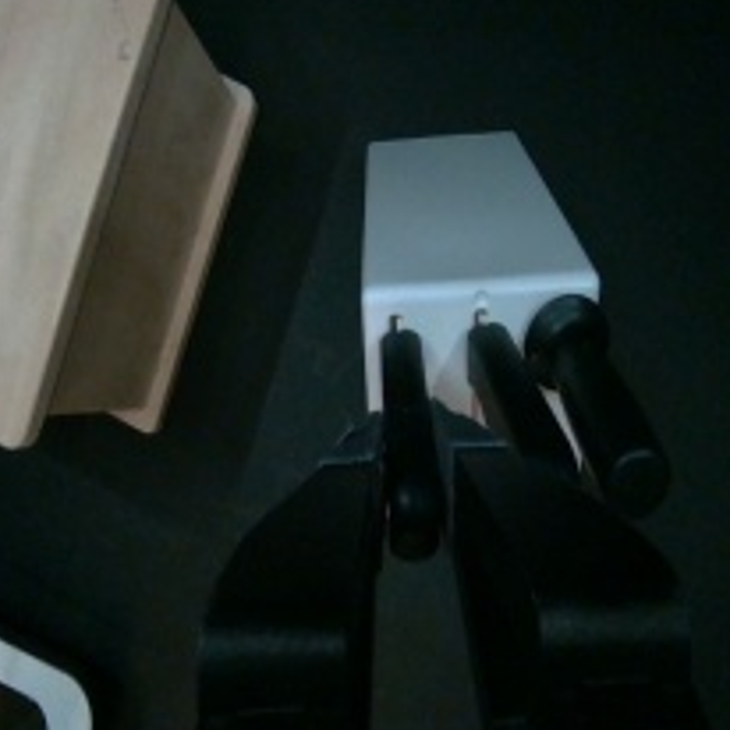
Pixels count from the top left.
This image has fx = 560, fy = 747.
Estimate how far from the lens the surface at (310, 79) is. I need it in m. Answer in a sentence. Answer: The estimated depth of the surface at (310, 79) from the camera is 0.320m.
0.6m — is the surface at (689, 547) closer than that to the camera? Answer: yep
What's the depth to the surface at (717, 26)? I need it in m. Answer in a sentence. Answer: From the look of it, the surface at (717, 26) is 0.299m from the camera.
Find the depth of the surface at (147, 710). I need it in m. Answer in a sentence. Answer: The range from the camera to the surface at (147, 710) is 0.310m.
